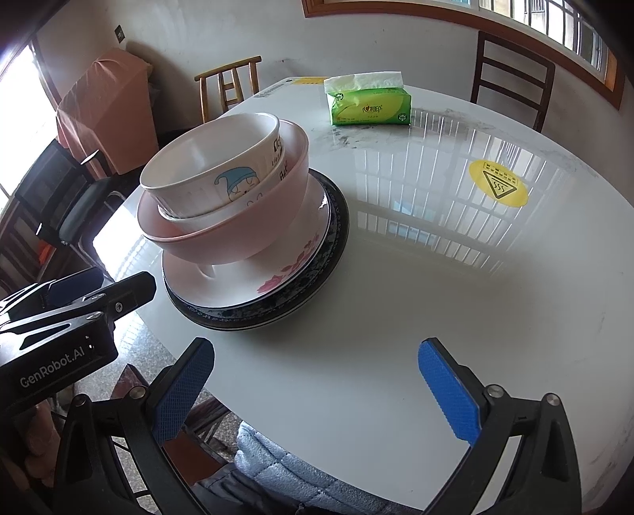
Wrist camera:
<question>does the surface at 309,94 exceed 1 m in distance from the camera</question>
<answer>No.</answer>
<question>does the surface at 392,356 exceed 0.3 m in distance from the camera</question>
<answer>No.</answer>
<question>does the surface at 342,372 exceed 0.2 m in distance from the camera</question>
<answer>No.</answer>
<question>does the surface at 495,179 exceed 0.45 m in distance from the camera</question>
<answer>No.</answer>
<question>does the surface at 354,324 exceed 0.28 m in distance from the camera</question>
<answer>No.</answer>
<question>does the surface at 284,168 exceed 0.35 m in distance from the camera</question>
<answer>No.</answer>
